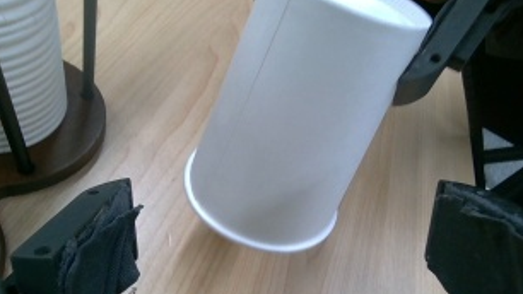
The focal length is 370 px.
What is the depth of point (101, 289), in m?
0.078
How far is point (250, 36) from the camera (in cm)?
13.4
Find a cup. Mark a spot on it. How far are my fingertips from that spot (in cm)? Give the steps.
Where the fingertips would meet: pixel (276, 219), depth ≈ 11.4 cm
Cup: pixel (330, 41), depth ≈ 11.7 cm
Ahead = object depth - fingertip depth = 11.7 - 11.4 = 0.3 cm
Right of the fingertips ≈ 1.8 cm
Down from the fingertips ≈ -5.6 cm
Total distance = sqrt(ahead^2 + right^2 + down^2) = sqrt(0.3^2 + 1.8^2 + (-5.6)^2) = 5.9 cm
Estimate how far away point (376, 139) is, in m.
0.313
